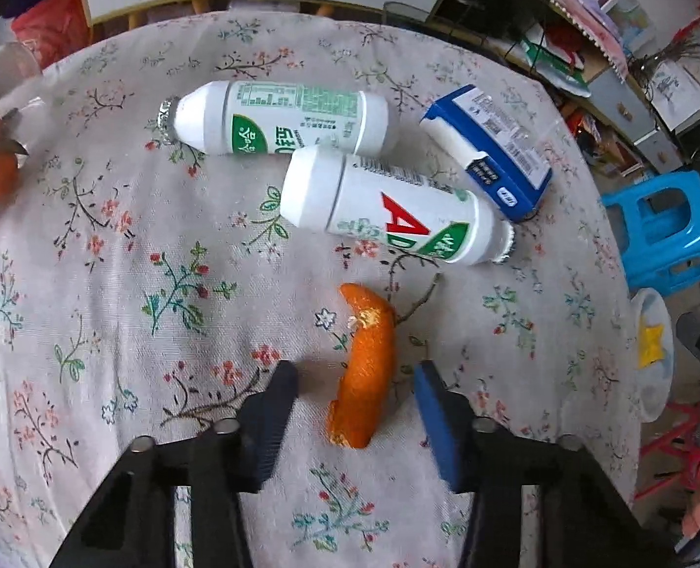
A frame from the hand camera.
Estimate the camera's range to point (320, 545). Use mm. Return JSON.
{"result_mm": 99}
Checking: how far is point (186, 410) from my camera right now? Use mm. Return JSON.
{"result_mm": 100}
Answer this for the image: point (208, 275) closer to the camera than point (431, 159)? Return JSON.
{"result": true}
